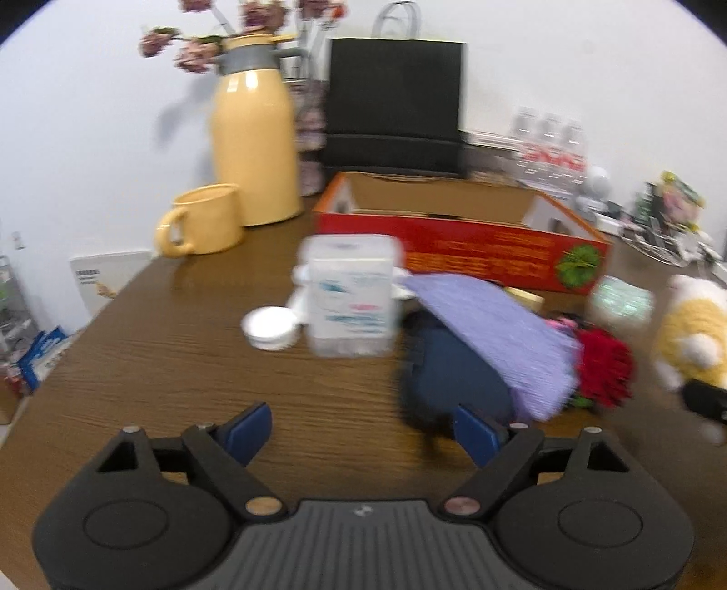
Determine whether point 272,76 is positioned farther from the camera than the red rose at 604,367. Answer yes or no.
yes
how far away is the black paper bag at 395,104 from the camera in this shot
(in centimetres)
Maybe 50.2 centimetres.
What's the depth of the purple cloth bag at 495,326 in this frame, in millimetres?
About 225 millimetres from the camera.
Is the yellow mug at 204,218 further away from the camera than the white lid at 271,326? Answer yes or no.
yes
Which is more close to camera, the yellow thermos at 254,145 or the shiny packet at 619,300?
Should be the shiny packet.
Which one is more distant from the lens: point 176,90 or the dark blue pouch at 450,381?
The farther one is point 176,90.
